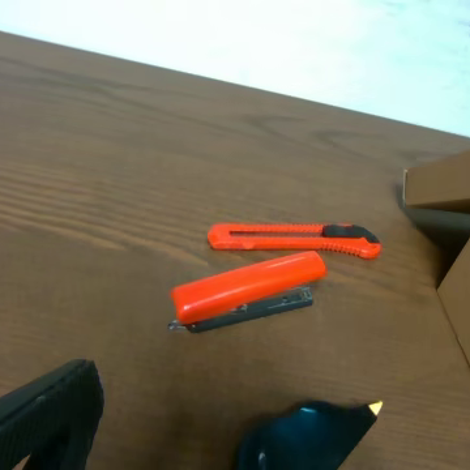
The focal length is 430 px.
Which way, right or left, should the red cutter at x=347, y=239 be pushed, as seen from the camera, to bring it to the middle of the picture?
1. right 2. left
2.
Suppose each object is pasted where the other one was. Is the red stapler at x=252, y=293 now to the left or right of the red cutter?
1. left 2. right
2.
